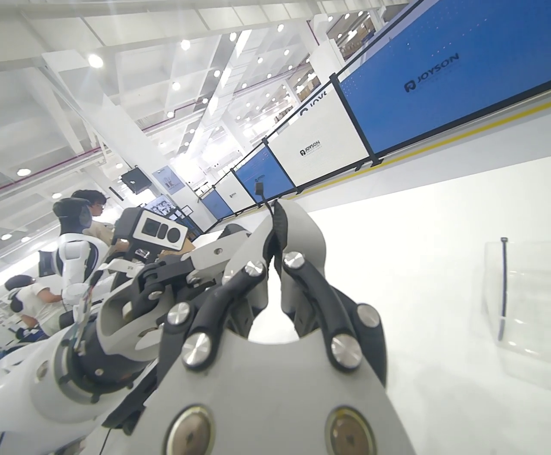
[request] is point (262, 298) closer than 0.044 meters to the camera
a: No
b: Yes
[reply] a
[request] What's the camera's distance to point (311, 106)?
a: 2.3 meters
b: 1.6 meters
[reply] a
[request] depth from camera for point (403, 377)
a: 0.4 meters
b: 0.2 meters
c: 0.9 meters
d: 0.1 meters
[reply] b
